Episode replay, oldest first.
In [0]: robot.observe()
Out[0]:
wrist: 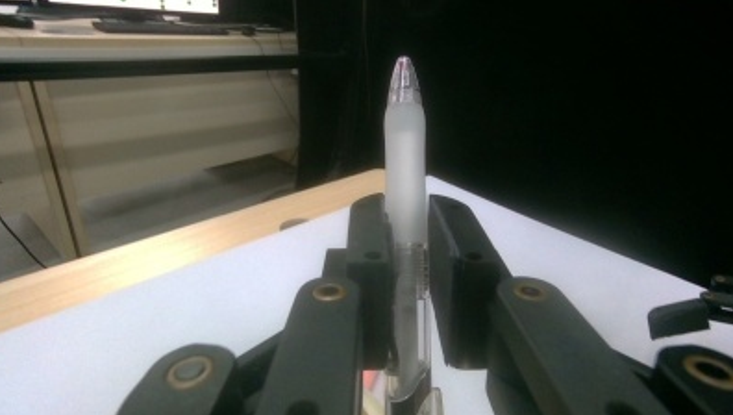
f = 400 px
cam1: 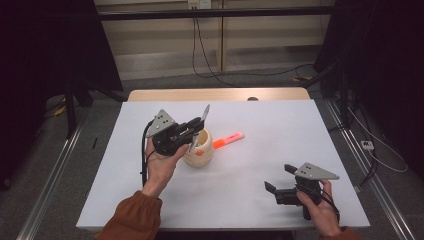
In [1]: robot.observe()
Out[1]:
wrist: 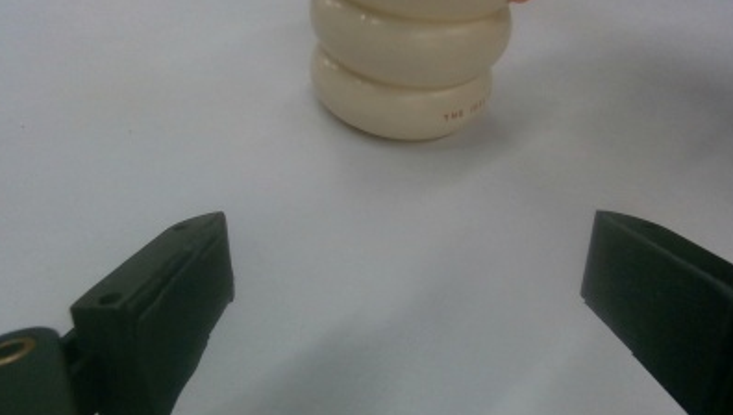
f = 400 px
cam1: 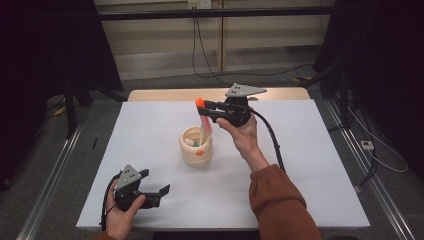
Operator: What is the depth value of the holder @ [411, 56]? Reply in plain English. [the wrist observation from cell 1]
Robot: Around 6.9 inches.
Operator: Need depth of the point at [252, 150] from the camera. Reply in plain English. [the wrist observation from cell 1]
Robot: The camera is 7.9 inches from the point at [252, 150].
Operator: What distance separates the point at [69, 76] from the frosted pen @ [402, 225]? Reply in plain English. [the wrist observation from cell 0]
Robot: Around 40.7 inches.
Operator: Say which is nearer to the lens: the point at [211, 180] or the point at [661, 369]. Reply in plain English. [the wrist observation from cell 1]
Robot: That's the point at [661, 369].
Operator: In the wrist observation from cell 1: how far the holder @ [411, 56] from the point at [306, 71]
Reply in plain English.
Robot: Roughly 4.0 inches.
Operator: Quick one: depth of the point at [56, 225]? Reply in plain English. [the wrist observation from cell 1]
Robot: 6.3 inches from the camera.
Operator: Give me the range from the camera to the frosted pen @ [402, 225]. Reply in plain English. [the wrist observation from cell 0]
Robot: I'd say 3.6 inches.
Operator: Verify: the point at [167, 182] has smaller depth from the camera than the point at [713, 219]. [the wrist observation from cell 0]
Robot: no
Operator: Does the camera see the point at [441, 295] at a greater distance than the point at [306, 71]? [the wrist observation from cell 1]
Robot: no
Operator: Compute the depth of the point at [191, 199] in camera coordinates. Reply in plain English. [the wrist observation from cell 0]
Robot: The point at [191, 199] sits about 74.3 inches away.
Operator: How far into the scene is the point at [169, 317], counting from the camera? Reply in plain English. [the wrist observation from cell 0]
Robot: I'd say 13.0 inches.
